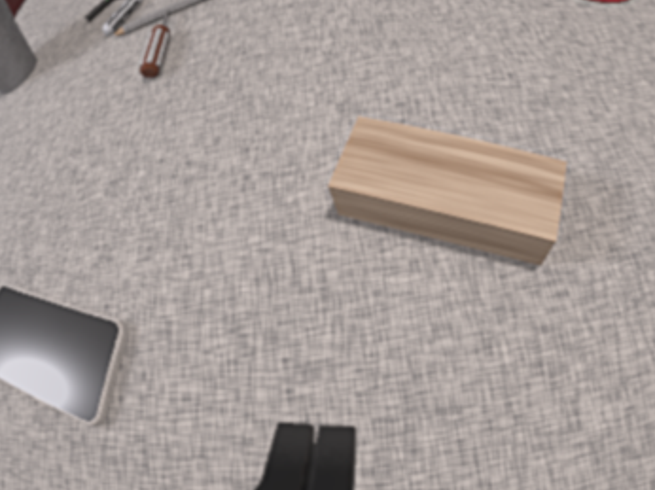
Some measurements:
distance camera to the phone at <53, 352>	25.9 cm
Euclidean the block at <451, 188>–the screwdriver at <156, 50>	28.6 cm
depth reading for the block at <451, 188>	22.4 cm
distance camera to the pencil at <173, 10>	39.7 cm
